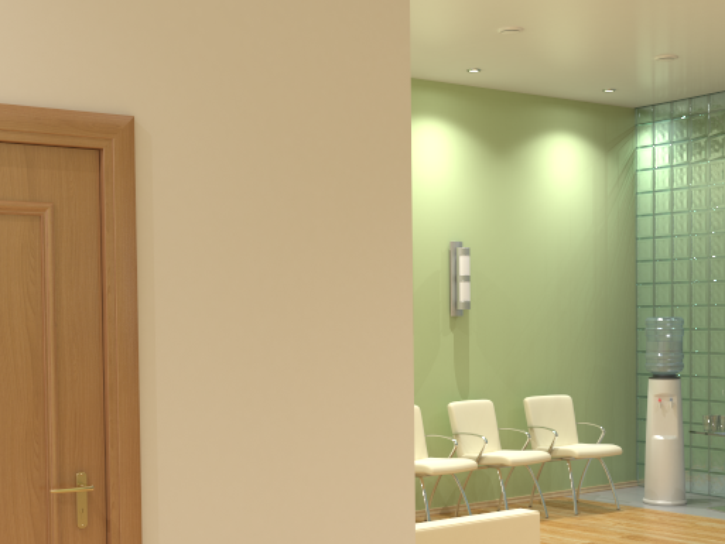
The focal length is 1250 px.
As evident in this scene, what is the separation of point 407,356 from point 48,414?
50.3 inches

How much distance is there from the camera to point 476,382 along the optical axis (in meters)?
9.98

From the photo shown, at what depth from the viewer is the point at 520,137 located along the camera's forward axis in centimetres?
1037

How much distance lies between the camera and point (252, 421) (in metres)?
3.75

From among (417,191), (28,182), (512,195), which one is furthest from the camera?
(512,195)

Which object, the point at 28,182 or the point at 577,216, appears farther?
the point at 577,216

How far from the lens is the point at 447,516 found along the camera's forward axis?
31.3 ft

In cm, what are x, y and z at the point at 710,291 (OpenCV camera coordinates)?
(290, 17, 1055)

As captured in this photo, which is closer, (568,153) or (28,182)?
(28,182)

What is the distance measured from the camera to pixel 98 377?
3.45 metres

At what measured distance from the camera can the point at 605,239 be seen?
11.0 meters

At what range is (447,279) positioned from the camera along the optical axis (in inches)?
386

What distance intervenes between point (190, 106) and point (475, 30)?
4717 mm

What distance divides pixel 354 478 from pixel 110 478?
0.88 m

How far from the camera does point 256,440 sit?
3.76 metres

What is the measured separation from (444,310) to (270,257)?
6.05 m

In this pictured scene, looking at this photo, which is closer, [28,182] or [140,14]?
[28,182]

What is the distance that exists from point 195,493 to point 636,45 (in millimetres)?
5966

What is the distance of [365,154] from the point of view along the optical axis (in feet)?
13.3

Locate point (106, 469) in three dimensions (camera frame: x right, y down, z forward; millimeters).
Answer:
(-713, 551, 3445)

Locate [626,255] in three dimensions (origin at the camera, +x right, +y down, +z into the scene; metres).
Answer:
(2.33, -0.14, 11.16)

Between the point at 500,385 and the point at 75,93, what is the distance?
23.4 feet

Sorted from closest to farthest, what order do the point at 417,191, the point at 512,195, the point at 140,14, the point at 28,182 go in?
the point at 28,182, the point at 140,14, the point at 417,191, the point at 512,195
